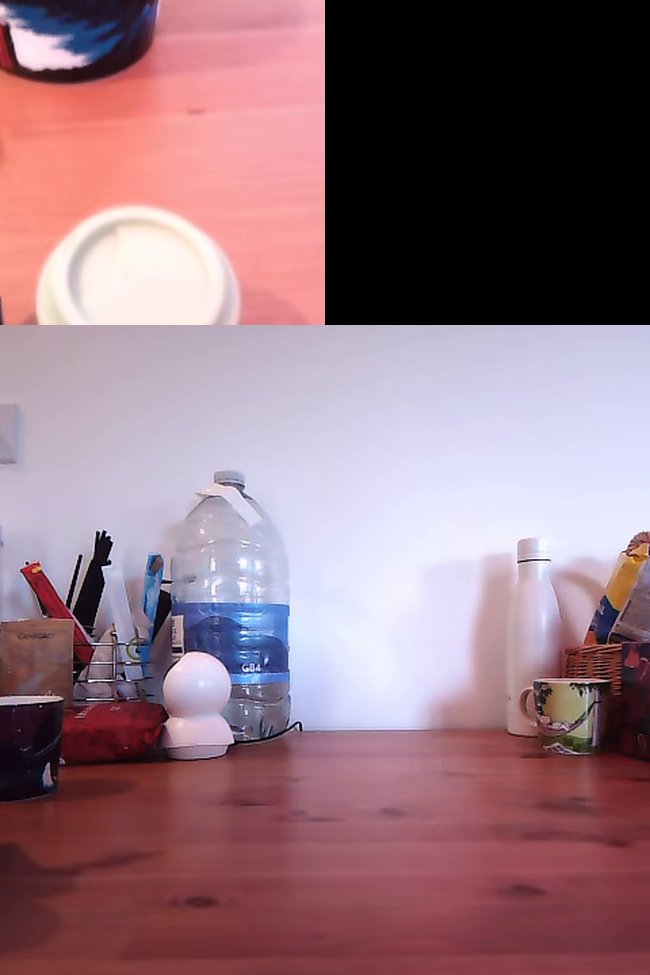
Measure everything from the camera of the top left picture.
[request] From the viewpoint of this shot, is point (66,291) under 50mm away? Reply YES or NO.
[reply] NO.
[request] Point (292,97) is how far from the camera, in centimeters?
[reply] It's 20.7cm away.
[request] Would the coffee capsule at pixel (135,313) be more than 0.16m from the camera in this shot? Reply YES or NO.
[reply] NO.
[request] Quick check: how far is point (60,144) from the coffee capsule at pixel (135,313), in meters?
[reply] Estimated: 0.097m.
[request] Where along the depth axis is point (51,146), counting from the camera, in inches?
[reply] It's 7.2in away.
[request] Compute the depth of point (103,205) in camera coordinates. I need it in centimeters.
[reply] That's 16.7cm.
